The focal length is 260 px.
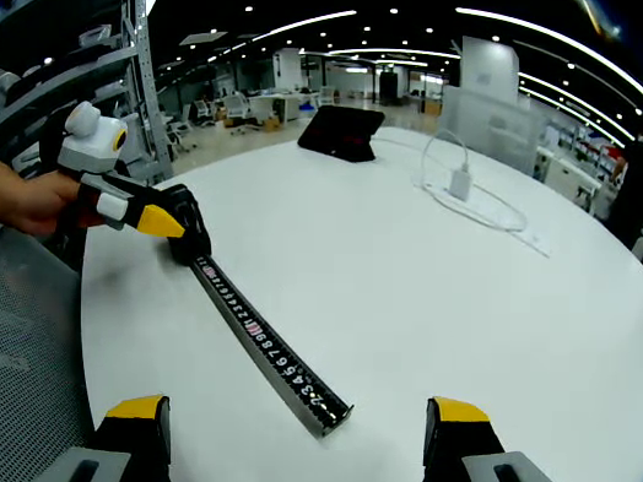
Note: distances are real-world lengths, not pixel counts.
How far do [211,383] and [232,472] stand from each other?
0.228 ft

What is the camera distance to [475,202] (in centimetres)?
38.3

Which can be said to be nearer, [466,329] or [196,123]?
[466,329]

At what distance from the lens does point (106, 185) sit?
188 millimetres

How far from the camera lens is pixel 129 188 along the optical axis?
0.245 m

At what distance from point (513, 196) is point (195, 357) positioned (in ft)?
1.938

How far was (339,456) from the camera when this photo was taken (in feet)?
0.384

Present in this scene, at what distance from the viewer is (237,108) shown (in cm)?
388.7

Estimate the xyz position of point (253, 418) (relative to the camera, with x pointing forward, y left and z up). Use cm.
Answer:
(13.6, 4.3, -11.6)

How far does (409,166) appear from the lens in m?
0.502

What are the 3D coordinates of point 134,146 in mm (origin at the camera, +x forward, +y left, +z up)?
(1032, 948, 531)

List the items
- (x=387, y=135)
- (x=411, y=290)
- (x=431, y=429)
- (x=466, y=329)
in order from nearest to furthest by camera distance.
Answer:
(x=431, y=429) → (x=466, y=329) → (x=411, y=290) → (x=387, y=135)

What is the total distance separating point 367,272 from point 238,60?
6.633m

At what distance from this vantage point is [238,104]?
385.8cm

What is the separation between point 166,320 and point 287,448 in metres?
0.157

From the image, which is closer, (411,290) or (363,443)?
(363,443)

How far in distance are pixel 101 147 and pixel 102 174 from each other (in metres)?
0.038

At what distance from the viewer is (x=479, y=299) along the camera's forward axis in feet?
0.717

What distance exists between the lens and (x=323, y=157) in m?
0.535

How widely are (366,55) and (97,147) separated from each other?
6519 mm

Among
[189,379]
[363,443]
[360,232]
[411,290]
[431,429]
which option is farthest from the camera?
[360,232]

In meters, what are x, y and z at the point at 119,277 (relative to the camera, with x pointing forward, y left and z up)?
(0.246, 0.246, -0.038)

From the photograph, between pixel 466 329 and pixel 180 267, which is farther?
pixel 180 267
